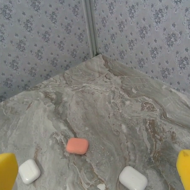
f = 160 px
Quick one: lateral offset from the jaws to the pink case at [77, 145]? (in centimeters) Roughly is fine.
left by 5 cm

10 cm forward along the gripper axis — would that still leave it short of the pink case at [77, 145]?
yes

